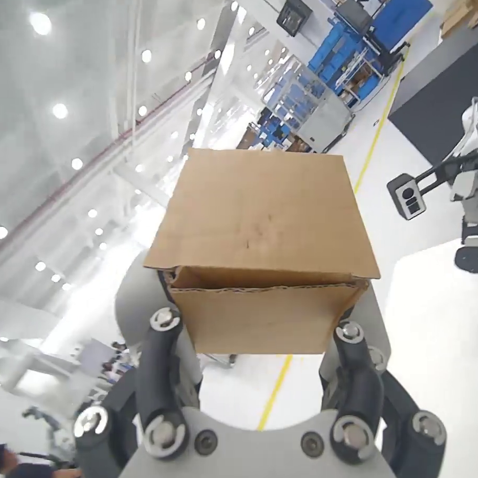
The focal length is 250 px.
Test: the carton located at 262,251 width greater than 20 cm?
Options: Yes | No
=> No
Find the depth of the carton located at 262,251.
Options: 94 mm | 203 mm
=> 94 mm
